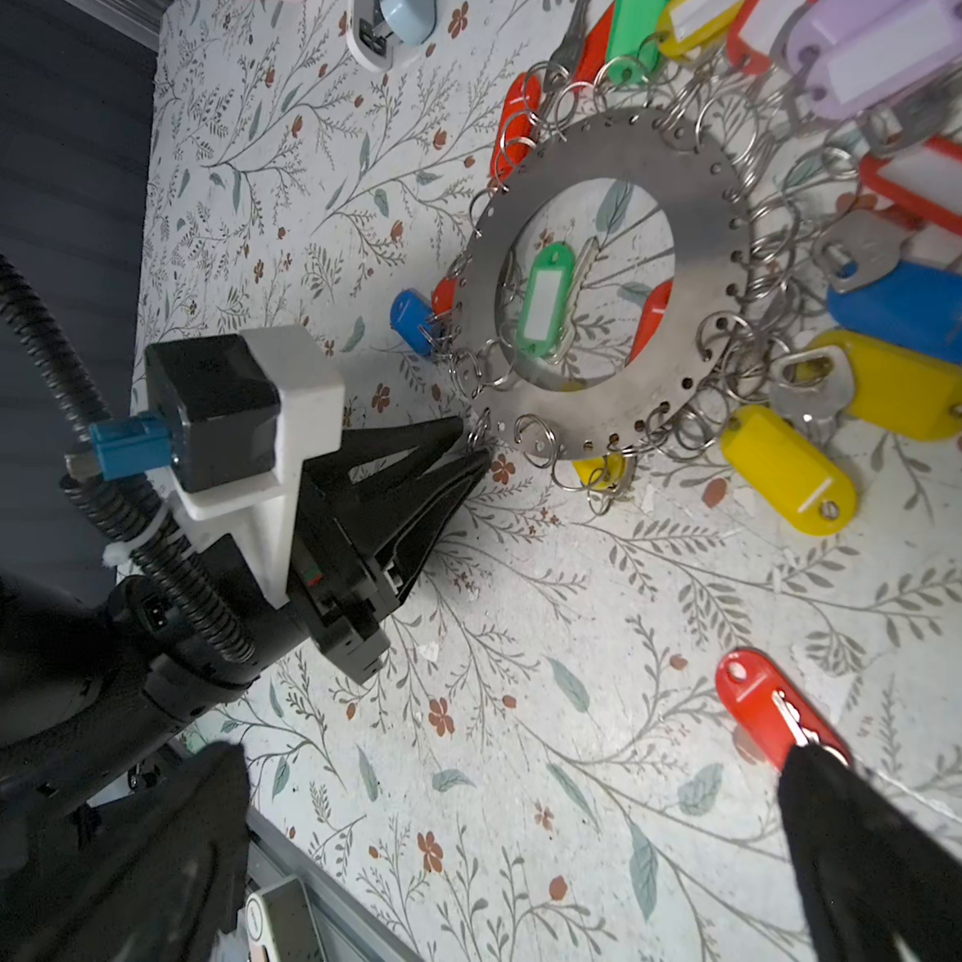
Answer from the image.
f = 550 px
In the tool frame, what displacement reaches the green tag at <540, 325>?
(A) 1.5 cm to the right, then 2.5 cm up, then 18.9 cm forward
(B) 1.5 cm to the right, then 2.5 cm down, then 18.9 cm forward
(A)
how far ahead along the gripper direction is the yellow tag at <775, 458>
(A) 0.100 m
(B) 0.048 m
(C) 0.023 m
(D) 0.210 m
(A)
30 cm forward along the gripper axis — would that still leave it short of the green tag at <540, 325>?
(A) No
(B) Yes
(A)
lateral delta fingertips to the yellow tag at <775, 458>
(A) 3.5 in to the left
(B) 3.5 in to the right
(B)
